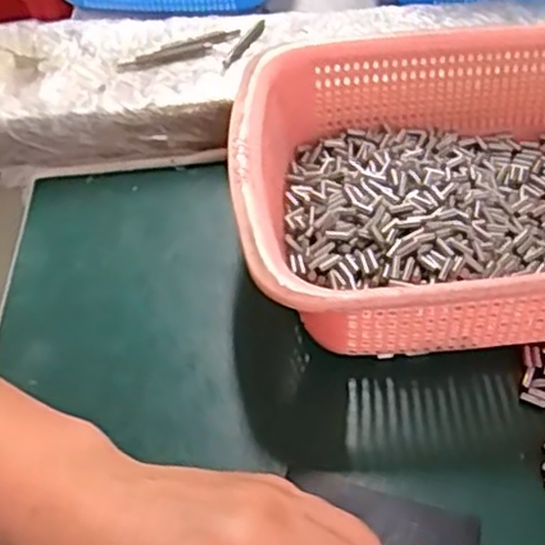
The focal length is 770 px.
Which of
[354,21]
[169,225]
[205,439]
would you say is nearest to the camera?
[205,439]

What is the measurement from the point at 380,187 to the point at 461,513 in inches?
7.29

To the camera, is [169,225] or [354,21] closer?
[169,225]

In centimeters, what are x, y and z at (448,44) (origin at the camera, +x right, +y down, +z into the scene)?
(11.0, -14.2, 47.5)

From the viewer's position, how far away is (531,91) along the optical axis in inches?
19.43

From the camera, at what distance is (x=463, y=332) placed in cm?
36.5

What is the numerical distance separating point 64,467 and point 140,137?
25.9cm

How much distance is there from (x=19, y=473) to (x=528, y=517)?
209mm

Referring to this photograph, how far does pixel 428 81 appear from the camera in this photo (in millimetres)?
488

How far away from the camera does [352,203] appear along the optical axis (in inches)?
16.71

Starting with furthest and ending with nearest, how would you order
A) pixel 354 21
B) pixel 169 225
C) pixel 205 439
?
pixel 354 21, pixel 169 225, pixel 205 439

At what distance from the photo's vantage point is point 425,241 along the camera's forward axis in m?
0.40

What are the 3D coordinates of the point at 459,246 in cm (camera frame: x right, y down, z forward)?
(9.9, -1.3, 39.6)

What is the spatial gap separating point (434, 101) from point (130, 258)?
0.708 ft

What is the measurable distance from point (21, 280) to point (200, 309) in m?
0.10

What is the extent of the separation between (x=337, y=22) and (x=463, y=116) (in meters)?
0.12

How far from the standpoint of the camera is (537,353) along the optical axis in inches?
15.16

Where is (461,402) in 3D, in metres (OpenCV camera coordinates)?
(0.096, 0.066, 0.380)

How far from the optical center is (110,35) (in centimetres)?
53.9

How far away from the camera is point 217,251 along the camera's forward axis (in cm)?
45.2

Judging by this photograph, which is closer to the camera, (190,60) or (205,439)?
(205,439)

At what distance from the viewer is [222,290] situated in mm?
434
